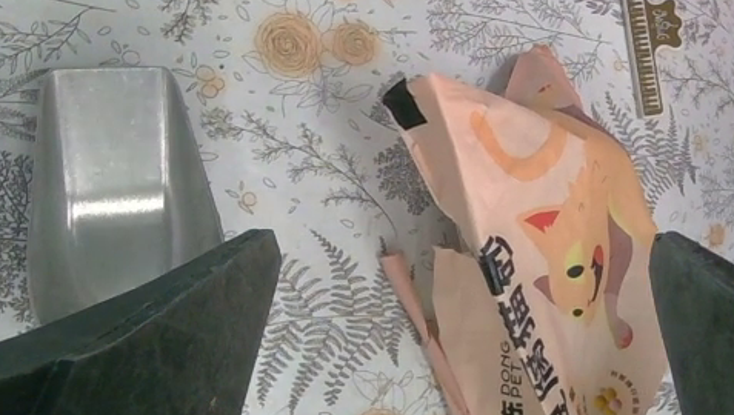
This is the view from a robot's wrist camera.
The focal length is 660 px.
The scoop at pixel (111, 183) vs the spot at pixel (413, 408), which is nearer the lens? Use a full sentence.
Out of the scoop at pixel (111, 183) and the spot at pixel (413, 408), closest to the camera is the scoop at pixel (111, 183).

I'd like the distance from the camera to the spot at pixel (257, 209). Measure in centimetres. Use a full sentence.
The depth of the spot at pixel (257, 209) is 37.9 cm.

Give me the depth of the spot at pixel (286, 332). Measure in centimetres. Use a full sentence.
The spot at pixel (286, 332) appears at a camera distance of 38.2 cm.

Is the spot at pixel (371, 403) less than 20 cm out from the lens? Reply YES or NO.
NO

